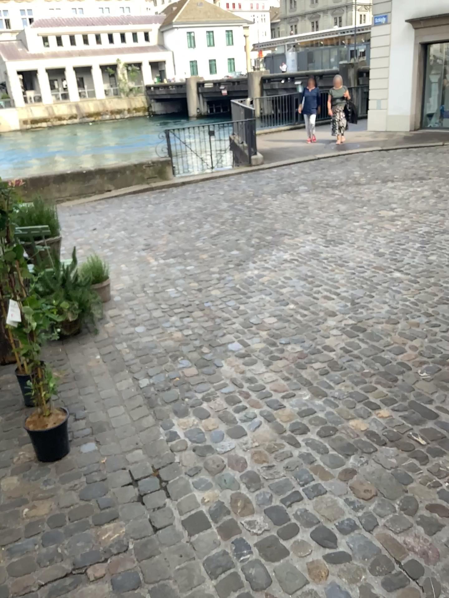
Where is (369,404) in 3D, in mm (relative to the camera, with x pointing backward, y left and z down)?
(-2555, -746, 571)

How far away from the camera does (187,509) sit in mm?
2014

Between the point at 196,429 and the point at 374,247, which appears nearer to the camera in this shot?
the point at 196,429

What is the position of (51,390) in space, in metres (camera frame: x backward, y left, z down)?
(-2.38, 0.82, 0.47)

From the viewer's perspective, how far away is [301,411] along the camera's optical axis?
2.55 meters

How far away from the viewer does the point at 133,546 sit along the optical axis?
1.86 meters

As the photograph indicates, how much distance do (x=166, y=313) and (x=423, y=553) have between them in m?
2.65

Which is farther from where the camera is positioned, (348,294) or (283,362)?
(348,294)

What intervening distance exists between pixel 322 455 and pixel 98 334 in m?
2.16

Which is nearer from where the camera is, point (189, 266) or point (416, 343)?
point (416, 343)

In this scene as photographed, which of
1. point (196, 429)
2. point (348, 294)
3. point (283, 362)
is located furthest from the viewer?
point (348, 294)

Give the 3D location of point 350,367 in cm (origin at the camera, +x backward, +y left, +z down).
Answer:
(-292, -74, 43)

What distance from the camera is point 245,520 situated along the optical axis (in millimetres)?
1914

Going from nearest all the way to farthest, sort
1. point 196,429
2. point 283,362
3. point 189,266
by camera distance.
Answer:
point 196,429, point 283,362, point 189,266

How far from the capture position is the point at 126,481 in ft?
7.23

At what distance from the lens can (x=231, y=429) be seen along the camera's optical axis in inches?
96.7

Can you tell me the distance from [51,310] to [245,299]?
198 cm

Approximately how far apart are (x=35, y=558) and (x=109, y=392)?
3.92 ft

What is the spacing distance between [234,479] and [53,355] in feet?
5.92

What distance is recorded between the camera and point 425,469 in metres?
2.08

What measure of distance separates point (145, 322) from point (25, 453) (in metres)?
1.57

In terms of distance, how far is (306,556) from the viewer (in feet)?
5.68

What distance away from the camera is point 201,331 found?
359cm
